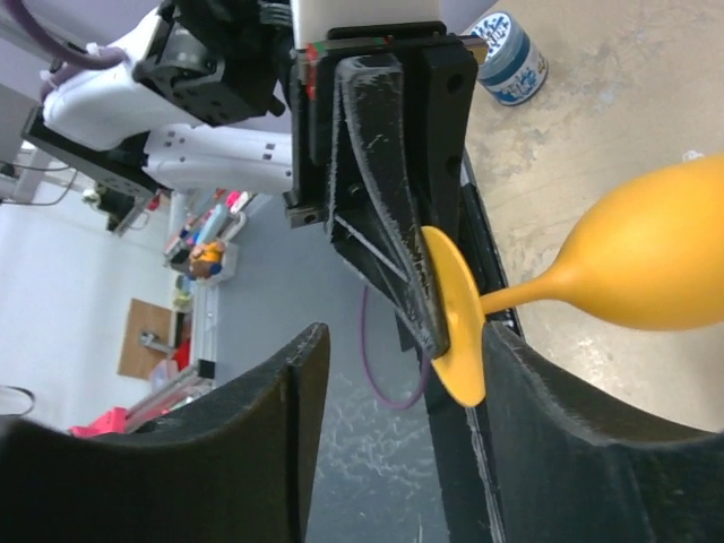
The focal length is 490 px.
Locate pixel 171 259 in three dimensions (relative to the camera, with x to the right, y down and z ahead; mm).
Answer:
(-437, -27, 1181)

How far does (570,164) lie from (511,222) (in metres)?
0.07

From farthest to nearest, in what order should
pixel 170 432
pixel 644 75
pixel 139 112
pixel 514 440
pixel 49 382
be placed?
1. pixel 49 382
2. pixel 644 75
3. pixel 139 112
4. pixel 514 440
5. pixel 170 432

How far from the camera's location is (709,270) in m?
0.18

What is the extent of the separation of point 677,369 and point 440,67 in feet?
0.91

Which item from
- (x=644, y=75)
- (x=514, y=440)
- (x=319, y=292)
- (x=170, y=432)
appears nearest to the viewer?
(x=170, y=432)

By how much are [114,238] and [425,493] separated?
2745 mm

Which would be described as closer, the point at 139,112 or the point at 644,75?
the point at 139,112

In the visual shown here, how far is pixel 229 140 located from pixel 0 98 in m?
0.70

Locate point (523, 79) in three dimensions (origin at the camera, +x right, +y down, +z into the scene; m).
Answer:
(0.161, -0.192, 0.479)

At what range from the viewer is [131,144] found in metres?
0.47

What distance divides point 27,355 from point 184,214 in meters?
1.51

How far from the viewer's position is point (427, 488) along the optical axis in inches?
17.11

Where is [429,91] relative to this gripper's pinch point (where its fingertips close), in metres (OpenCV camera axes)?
(0.012, -0.085, 0.035)

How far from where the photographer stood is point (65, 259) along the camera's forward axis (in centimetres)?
253.2

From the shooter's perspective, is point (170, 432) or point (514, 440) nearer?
point (170, 432)

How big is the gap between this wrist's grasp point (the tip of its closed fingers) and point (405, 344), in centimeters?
36.7

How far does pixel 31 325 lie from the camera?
2.28m

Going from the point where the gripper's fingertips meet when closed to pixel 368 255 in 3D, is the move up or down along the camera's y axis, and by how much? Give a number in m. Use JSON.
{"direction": "up", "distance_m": 0.025}

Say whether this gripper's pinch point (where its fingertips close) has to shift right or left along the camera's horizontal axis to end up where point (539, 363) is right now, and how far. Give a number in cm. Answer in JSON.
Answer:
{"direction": "right", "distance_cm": 2.5}

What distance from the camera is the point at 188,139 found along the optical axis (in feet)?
1.54

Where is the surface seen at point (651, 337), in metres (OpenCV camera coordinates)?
(0.212, 0.049, 0.340)

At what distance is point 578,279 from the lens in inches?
7.81

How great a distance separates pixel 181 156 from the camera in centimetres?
46.9

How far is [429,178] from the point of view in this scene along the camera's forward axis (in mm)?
201

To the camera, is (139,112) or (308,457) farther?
(139,112)

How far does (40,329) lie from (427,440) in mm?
2357
